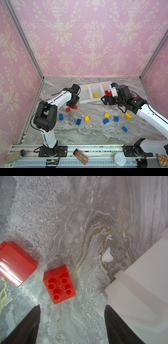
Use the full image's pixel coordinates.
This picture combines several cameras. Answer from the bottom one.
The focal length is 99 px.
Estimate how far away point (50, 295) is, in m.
0.125
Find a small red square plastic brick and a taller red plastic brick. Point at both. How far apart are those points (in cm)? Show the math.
Small red square plastic brick: pixel (59, 284), depth ≈ 12.3 cm
Taller red plastic brick: pixel (12, 264), depth ≈ 10.8 cm
Difference in the image plane ≈ 5.5 cm
Depth difference = 12.3 − 10.8 = 1.5 cm
Distance = √(difference in the image plane² + depth difference²) = √(5.5² + 1.5²) = 5.7 cm
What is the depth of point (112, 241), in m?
0.142
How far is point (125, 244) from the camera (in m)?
0.148
